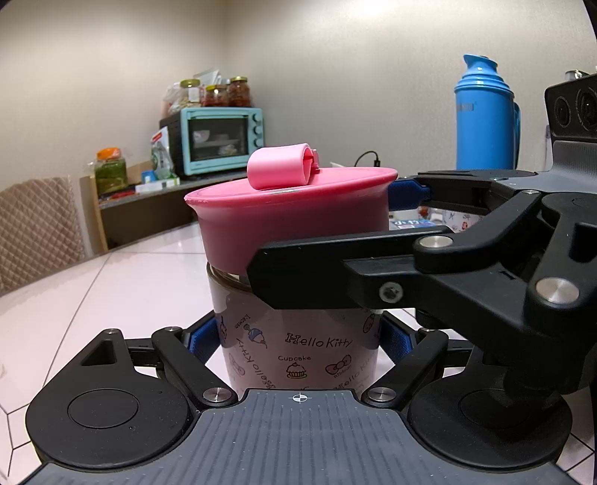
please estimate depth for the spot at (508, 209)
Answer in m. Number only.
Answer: 0.072
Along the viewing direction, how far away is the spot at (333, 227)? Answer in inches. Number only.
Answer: 3.7
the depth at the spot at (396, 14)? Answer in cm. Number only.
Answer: 75.6
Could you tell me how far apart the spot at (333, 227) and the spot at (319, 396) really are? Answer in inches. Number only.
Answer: 2.1
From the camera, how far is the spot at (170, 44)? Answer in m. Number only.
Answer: 1.050
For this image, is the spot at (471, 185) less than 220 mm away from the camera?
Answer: Yep
